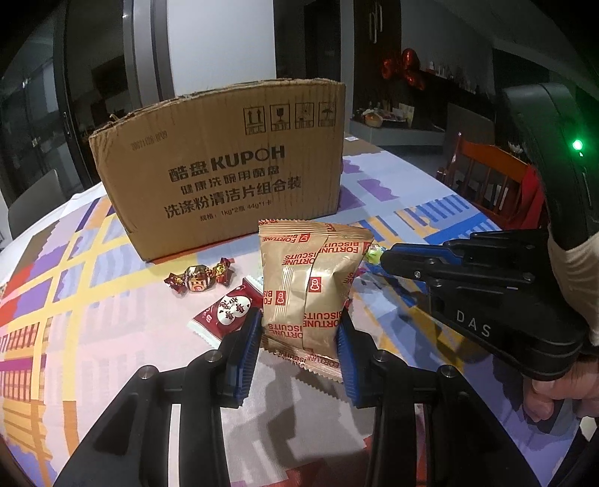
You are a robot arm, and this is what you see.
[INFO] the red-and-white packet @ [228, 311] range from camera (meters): 0.155
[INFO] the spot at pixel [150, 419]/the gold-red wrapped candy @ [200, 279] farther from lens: gold-red wrapped candy @ [200, 279]
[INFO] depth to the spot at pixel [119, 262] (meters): 0.219
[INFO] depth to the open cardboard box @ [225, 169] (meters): 0.180
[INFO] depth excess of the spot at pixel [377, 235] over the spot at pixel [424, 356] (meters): 0.097
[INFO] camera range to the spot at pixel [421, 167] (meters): 2.108
